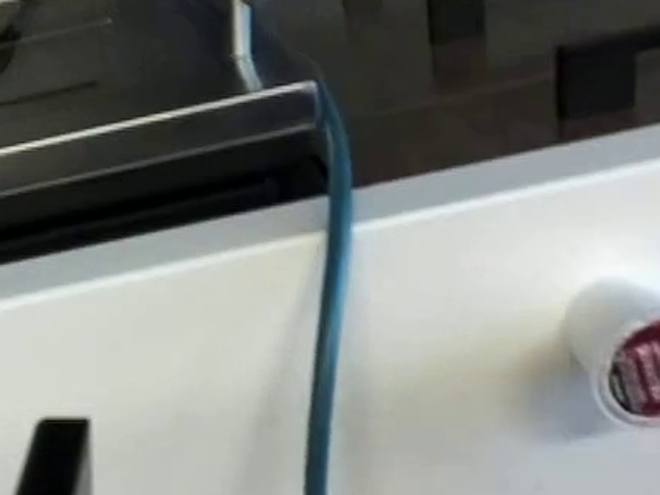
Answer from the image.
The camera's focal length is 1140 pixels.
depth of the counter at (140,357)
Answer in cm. 42.7 centimeters
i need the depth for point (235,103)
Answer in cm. 45.8 centimeters
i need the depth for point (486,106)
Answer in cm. 59.6 centimeters
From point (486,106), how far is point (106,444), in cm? 27.2 centimeters
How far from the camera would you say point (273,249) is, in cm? 42.4 centimeters
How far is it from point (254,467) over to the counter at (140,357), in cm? 6.7 centimeters
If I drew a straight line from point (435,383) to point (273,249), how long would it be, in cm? 8.6 centimeters
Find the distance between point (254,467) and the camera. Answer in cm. 45.2 centimeters
